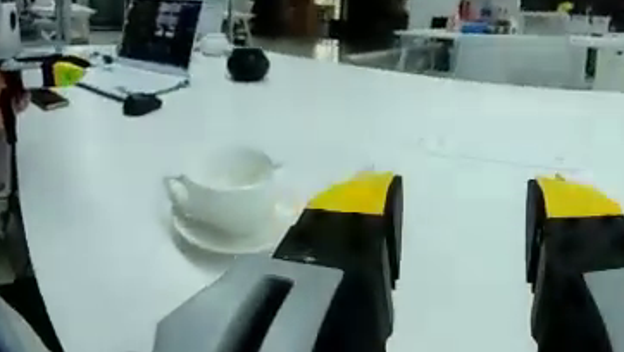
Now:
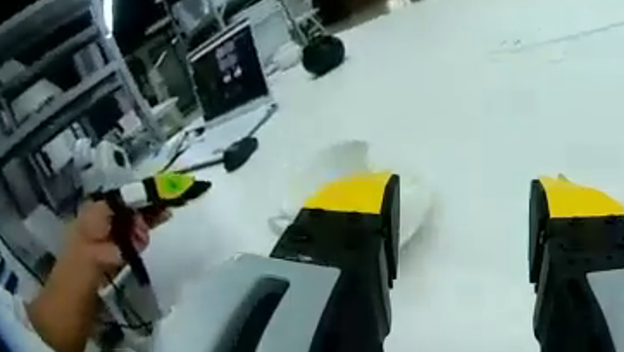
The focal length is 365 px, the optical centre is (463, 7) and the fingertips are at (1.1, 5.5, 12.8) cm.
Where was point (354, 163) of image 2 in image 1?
[260, 175]
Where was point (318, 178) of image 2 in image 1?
[223, 168]
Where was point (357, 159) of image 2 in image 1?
[262, 171]
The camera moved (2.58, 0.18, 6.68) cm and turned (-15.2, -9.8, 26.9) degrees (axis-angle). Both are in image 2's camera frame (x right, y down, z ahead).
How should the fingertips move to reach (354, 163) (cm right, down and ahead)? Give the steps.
In image 1: (260, 175)
Lens distortion: too large to triangulate
Estimated depth ≈ 29.0 cm
Right of the camera ≈ -9.6 cm
Down from the camera ≈ 13.7 cm
From the fingertips = (right, down, depth) − fingertips = (-9.6, 13.7, 29.0) − (1.1, 5.5, 12.8) = (-10.7, 8.2, 16.2) cm
If I closed now, would that point be between the fingertips? no
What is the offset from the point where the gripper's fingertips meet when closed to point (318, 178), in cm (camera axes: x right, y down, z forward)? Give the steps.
In image 1: (223, 168)
Lens distortion: too large to triangulate
Estimated depth ≈ 28.6 cm
Right of the camera ≈ -13.2 cm
Down from the camera ≈ 15.6 cm
From the fingertips = (right, down, depth) − fingertips = (-13.2, 15.6, 28.6) − (1.1, 5.5, 12.8) = (-14.3, 10.1, 15.8) cm
If I closed now, would that point be between the fingertips? no
